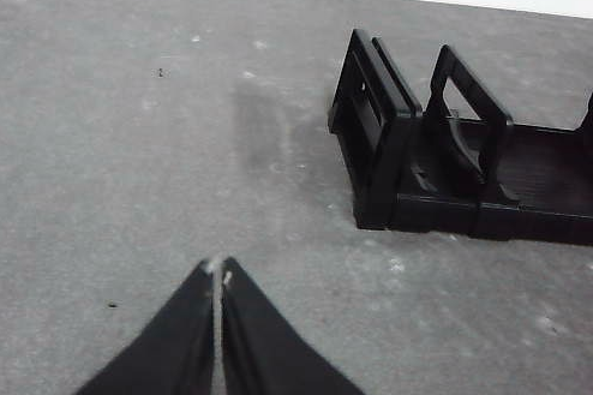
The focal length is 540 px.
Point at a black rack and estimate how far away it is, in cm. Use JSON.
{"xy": [492, 178], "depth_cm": 31.8}
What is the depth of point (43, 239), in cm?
28.5
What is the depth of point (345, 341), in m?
0.251
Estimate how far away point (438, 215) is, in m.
0.319
